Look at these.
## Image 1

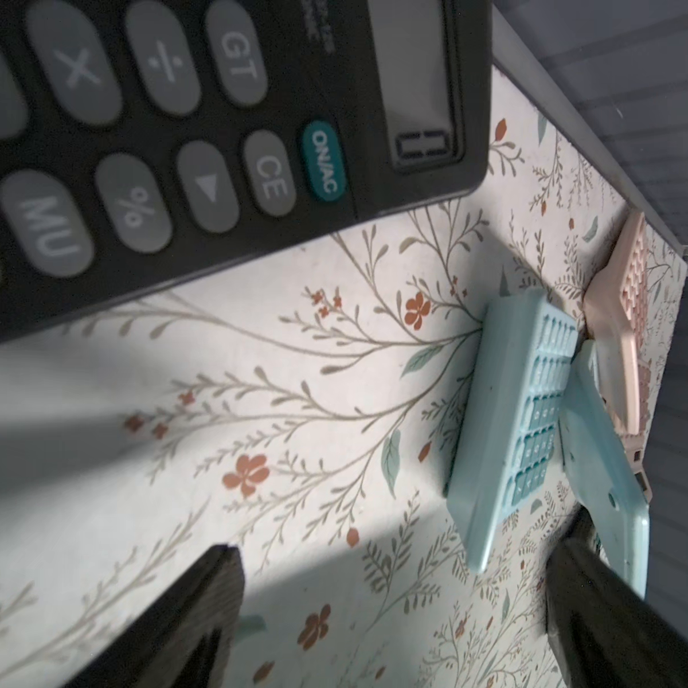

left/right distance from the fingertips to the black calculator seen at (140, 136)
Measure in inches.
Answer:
1.9in to the left
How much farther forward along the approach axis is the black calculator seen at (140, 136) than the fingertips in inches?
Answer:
0.8in
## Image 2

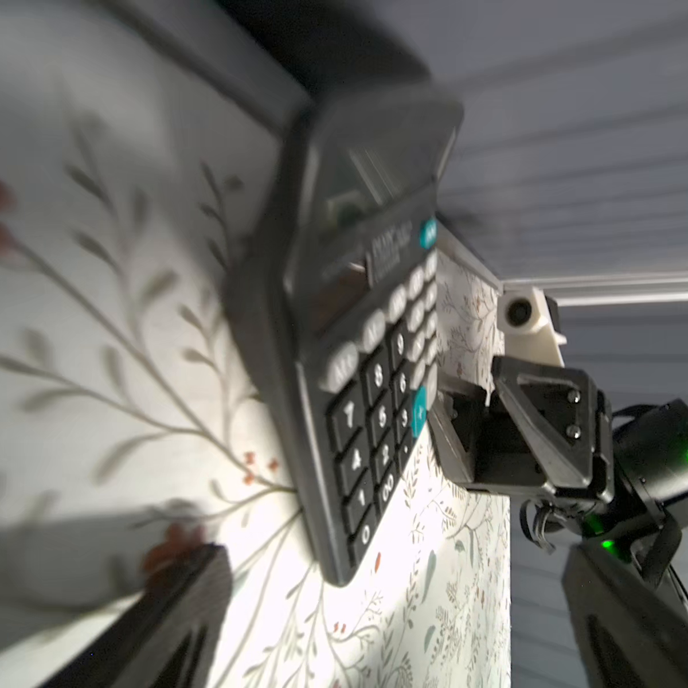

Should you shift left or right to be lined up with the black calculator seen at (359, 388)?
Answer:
left
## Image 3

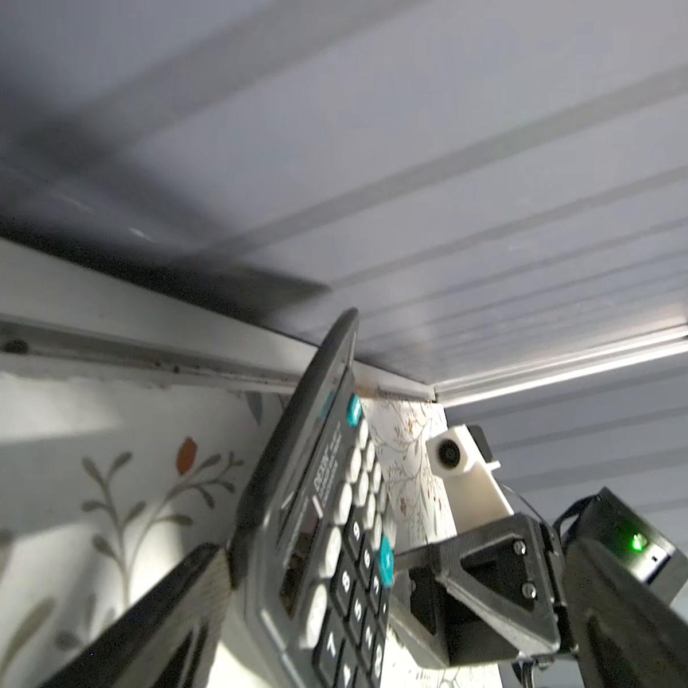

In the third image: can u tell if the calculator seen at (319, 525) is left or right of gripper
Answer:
left
